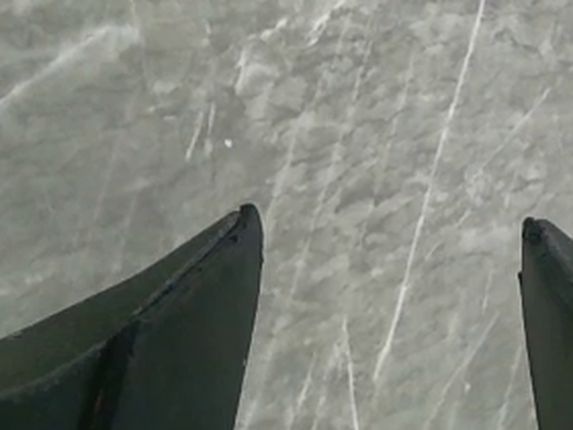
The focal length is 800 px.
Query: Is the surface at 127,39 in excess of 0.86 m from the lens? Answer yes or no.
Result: No.
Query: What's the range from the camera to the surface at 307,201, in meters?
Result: Looks like 0.430 m.
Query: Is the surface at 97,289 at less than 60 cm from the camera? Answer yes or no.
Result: Yes.
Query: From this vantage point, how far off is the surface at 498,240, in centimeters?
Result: 52.1 cm, roughly.
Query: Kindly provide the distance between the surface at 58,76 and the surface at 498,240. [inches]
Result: approx 11.8 in
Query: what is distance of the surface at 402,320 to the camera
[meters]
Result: Its depth is about 0.485 m.
